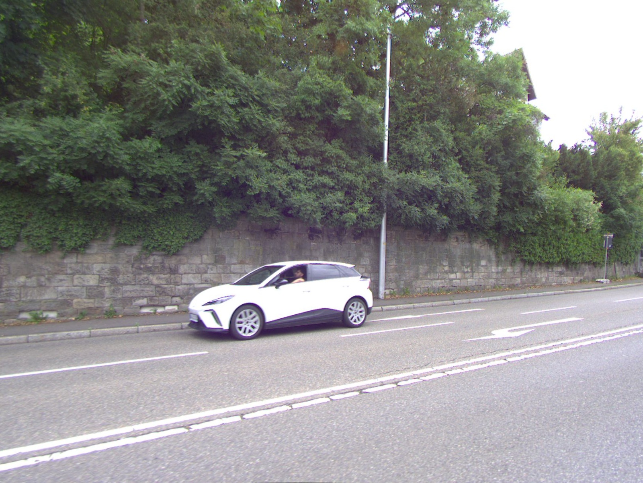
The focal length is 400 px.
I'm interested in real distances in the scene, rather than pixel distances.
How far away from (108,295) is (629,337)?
36.1 ft

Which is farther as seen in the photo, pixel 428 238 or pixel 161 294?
pixel 428 238

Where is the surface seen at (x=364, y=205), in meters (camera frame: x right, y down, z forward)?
(1.32, -1.07, 12.41)

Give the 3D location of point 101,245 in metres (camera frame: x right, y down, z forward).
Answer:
(-5.51, 0.09, 9.63)

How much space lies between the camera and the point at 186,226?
422 inches

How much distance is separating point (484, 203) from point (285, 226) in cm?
889

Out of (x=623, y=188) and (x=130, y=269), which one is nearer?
(x=130, y=269)

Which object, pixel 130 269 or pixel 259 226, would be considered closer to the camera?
pixel 130 269

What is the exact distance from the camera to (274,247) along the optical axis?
12247 mm

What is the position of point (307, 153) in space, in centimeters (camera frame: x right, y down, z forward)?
(-45, -257, 1203)

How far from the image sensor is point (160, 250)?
1038cm

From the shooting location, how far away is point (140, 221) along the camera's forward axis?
10087 mm

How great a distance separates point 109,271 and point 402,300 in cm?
874

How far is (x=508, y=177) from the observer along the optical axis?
1807 centimetres

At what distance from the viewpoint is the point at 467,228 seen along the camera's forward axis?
1781 cm

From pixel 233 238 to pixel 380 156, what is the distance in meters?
5.89

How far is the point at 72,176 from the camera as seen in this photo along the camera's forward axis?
8.60 m

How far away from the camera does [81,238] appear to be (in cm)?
935

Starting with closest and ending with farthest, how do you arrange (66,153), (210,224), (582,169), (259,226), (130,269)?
(66,153), (130,269), (210,224), (259,226), (582,169)

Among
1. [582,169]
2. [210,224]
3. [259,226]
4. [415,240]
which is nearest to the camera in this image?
[210,224]

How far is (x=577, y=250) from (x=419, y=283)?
13729 mm

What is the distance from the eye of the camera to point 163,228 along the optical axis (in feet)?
34.0

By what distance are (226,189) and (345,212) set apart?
12.6 feet
